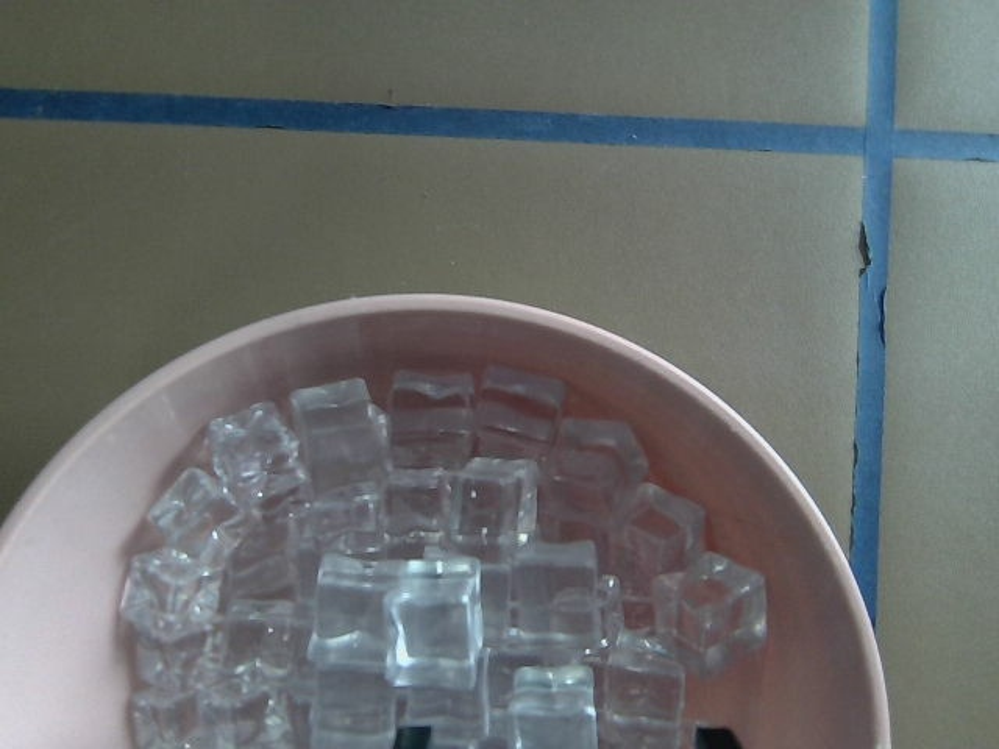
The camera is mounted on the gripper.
<question>Hey, how wide's the ice near (709, 604) in cm?</question>
<answer>roughly 3.1 cm</answer>
<question>What's the camera depth reading for the ice near (709, 604) in cm?</question>
<answer>roughly 19.5 cm</answer>
